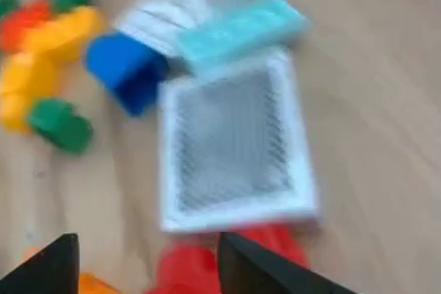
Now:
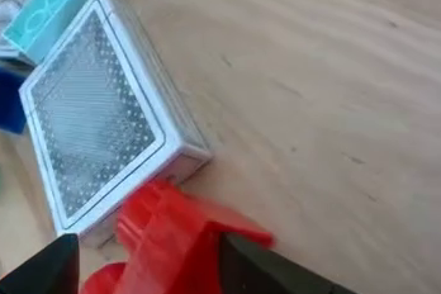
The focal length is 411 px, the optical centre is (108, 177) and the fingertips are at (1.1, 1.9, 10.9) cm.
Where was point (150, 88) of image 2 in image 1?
[300, 150]
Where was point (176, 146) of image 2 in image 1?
[309, 204]
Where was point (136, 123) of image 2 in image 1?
[276, 169]
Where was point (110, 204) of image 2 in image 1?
[226, 219]
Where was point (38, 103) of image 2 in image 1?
[181, 106]
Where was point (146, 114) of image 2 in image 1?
[289, 168]
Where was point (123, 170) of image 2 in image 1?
[249, 199]
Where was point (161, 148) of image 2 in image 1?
[291, 199]
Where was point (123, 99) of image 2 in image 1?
[273, 147]
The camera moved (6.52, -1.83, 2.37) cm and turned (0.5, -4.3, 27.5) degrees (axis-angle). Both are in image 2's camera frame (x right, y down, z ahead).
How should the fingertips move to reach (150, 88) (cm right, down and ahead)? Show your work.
Same point in image 1: (300, 150)
Lens distortion: small
Corrected for the turn = (300, 150) rotated by (-0.5, 4.3, -27.5) degrees = (302, 57)
Disparity in x = 302 − 150 = 152 px
Pixels from centre = 302 − 108 = 194 px
Depth = (focal length × move right − pixels from centre × move ahead) / disparity = (411 × 6.52 − 194 × 2.37) / 152 = (2679.72 − 459.78) / 152 = 2219.94 / 152 = 14.6 cm
Right of the camera = (x − centre x) × depth / focal length = (150 − 108) × 14.6 / 411 = 1.5 cm
Down from the camera = (y − centre y) × depth / focal length = (88 − 177) × 14.6 / 411 = -3.2 cm
From the fingertips = (right, down, depth) − fingertips = (1.5, -3.2, 14.6) − (1.1, 1.9, 10.9) = (0.4, -5.1, 3.7) cm
Between the fingers? no
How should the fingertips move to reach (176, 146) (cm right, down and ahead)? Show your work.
Same point in image 1: (309, 204)
Lens distortion: small
Corrected for the turn = (309, 204) rotated by (-0.5, 4.3, -27.5) degrees = (338, 101)
Disparity in x = 338 − 176 = 162 px
Pixels from centre = 338 − 108 = 230 px
Depth = (focal length × move right − pixels from centre × move ahead) / disparity = (411 × 6.52 − 230 × 2.37) / 162 = (2679.72 − 545.1) / 162 = 2134.62 / 162 = 13.2 cm
Right of the camera = (x − centre x) × depth / focal length = (176 − 108) × 13.2 / 411 = 2.2 cm
Down from the camera = (y − centre y) × depth / focal length = (146 − 177) × 13.2 / 411 = -1.0 cm
From the fingertips = (right, down, depth) − fingertips = (2.2, -1.0, 13.2) − (1.1, 1.9, 10.9) = (1.1, -2.9, 2.3) cm
Between the fingers? no
